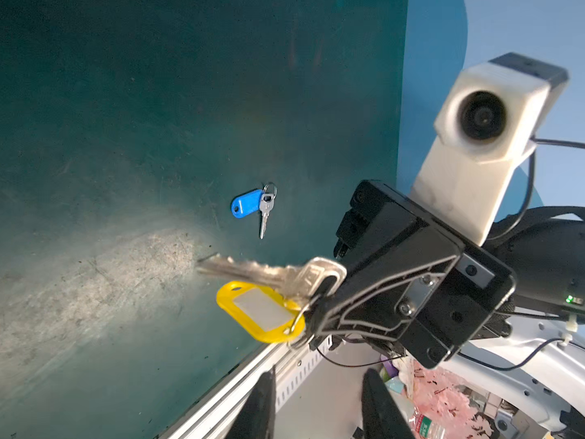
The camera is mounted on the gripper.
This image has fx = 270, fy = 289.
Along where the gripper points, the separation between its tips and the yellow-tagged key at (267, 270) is 2.6 cm.
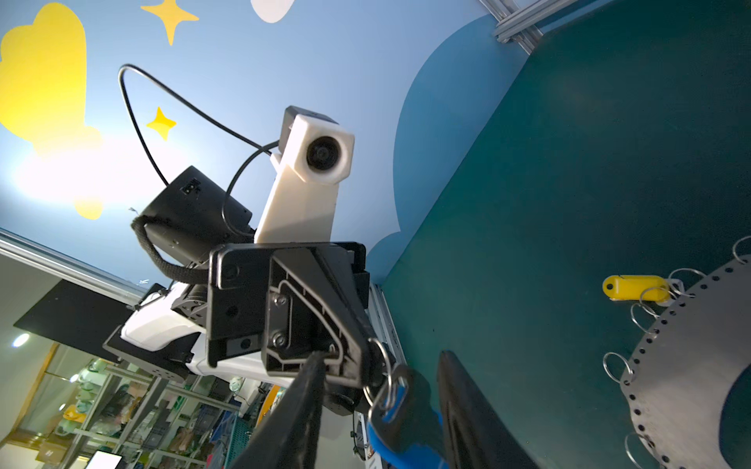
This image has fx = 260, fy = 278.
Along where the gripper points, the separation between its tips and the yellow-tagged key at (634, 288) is 12.6 cm.
